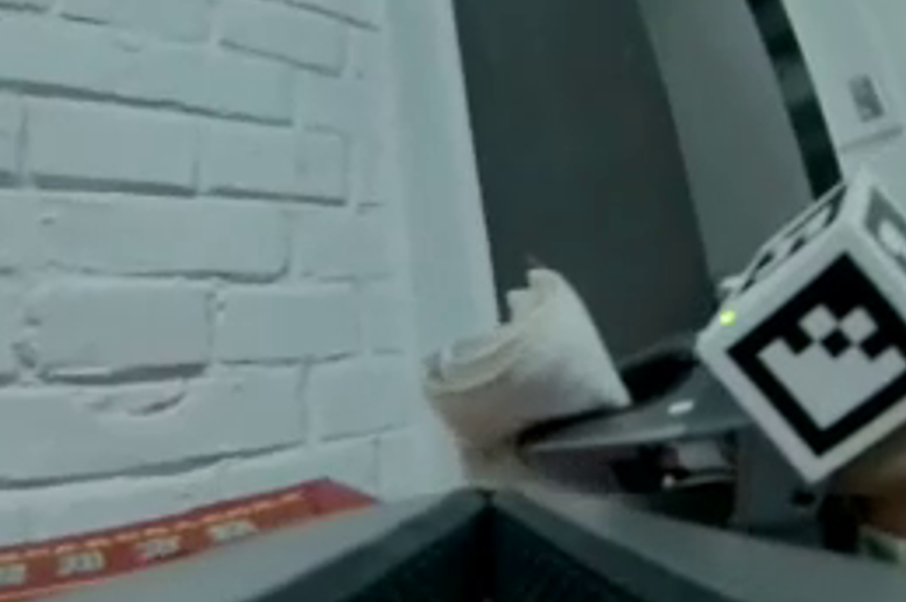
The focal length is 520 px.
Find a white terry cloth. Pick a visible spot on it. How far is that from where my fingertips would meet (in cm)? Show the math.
Where the fingertips would meet: pixel (494, 475), depth ≈ 11.0 cm
White terry cloth: pixel (536, 369), depth ≈ 22.6 cm
Ahead = object depth − fingertip depth = 22.6 − 11.0 = 11.6 cm
Right of the fingertips ≈ 2.6 cm
Down from the fingertips ≈ 0.7 cm
Distance = √(ahead² + right² + down²) = √(11.6² + 2.6² + 0.7²) = 11.9 cm
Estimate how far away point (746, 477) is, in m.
0.157
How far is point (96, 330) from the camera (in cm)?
29.0
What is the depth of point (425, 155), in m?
0.482
